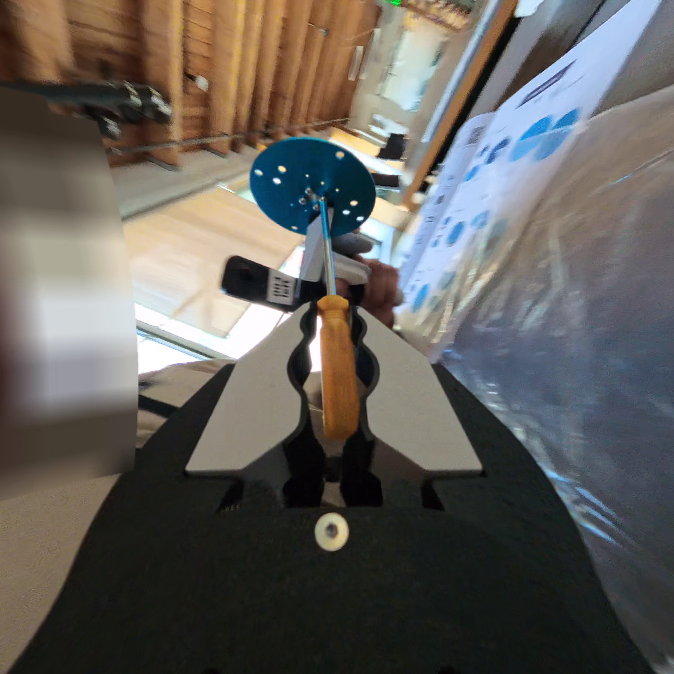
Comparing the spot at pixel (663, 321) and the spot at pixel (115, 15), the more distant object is the spot at pixel (115, 15).
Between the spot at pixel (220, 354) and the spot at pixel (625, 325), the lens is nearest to the spot at pixel (625, 325).
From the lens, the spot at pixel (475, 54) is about 0.738 meters away.
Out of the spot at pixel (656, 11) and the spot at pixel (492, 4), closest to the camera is the spot at pixel (656, 11).
